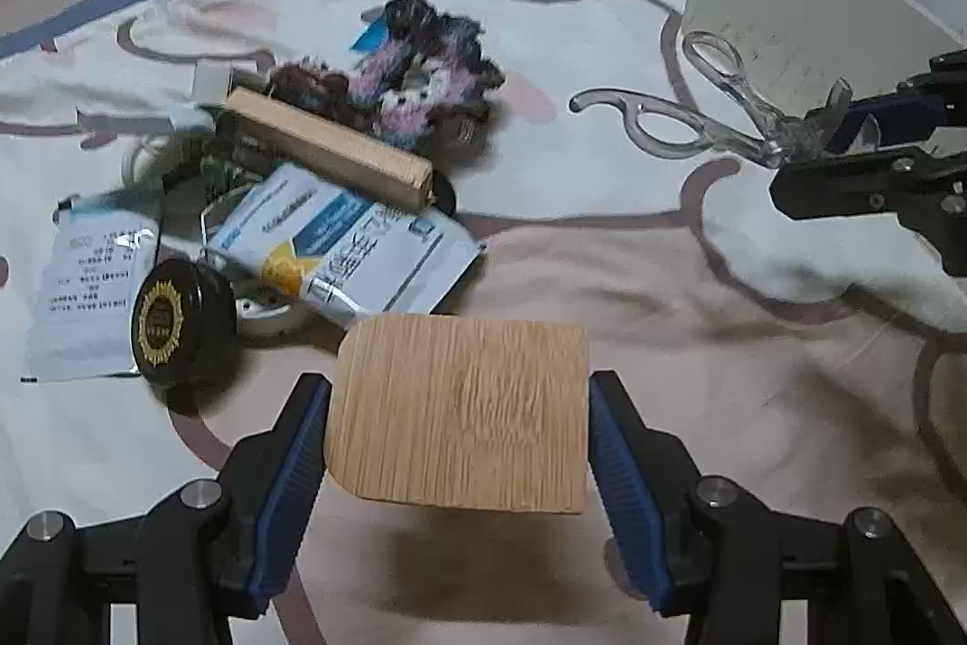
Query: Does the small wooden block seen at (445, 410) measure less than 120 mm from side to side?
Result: Yes.
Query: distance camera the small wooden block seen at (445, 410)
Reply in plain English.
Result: Along the camera's viewing axis, the small wooden block seen at (445, 410) is 110 mm out.
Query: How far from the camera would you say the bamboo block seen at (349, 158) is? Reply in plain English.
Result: Along the camera's viewing axis, the bamboo block seen at (349, 158) is 213 mm out.
